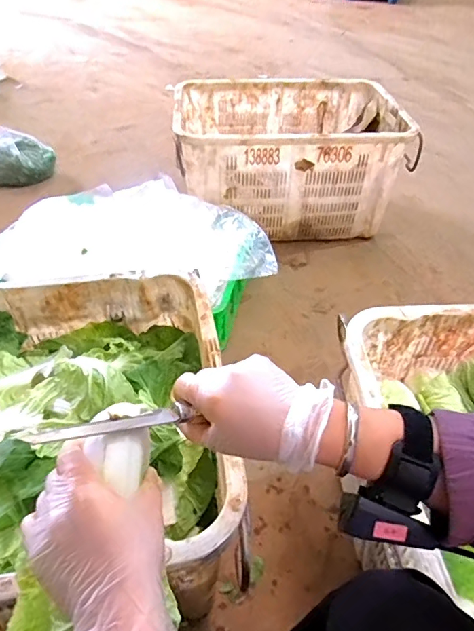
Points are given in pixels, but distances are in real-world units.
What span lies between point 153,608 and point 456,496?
213 mm

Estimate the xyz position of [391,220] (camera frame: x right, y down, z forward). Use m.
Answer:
(0.507, -0.311, 1.514)

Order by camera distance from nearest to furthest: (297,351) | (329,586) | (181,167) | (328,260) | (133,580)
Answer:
(133,580) < (329,586) < (297,351) < (181,167) < (328,260)

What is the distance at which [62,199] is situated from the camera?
131.0cm

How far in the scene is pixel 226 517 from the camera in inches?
18.42

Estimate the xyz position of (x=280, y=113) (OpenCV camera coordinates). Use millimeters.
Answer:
(148, -694, 1585)

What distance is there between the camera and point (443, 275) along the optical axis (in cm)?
138.4

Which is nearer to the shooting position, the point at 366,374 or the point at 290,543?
the point at 366,374

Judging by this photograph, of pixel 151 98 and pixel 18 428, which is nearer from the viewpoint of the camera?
pixel 18 428

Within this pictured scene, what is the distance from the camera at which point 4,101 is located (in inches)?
90.78

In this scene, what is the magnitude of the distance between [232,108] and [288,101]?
0.620 ft

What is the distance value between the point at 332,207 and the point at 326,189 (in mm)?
67

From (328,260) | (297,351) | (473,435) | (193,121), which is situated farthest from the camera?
(193,121)

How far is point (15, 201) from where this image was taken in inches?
63.50

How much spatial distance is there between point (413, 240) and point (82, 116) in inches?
63.10

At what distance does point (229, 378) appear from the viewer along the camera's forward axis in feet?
1.133

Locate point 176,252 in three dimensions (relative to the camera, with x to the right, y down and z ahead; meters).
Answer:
(-0.156, -0.163, 1.186)

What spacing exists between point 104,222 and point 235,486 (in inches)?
35.31

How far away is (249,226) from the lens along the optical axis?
1224 mm

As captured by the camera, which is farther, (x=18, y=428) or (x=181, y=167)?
(x=181, y=167)

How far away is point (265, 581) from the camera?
755mm

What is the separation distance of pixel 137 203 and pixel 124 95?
4.785 feet

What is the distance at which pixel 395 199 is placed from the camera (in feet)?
5.535
